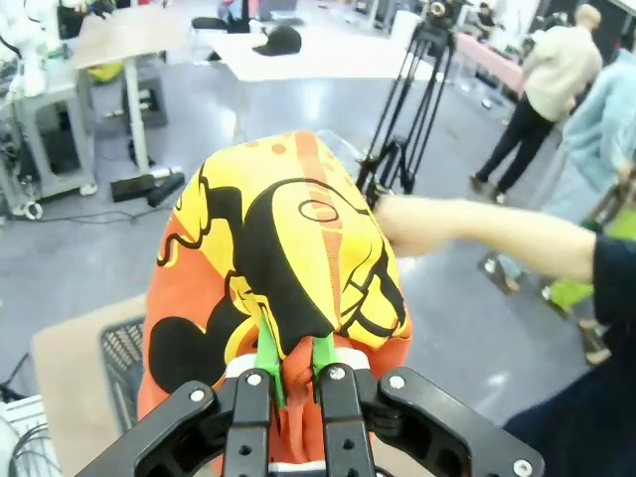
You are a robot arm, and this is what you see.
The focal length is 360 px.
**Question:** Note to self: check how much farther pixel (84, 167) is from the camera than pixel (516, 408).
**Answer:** 0.26 metres

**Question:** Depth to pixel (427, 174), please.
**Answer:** 2.65 metres

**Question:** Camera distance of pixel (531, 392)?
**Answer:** 1.59 metres

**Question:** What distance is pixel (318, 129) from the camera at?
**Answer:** 2.87 metres

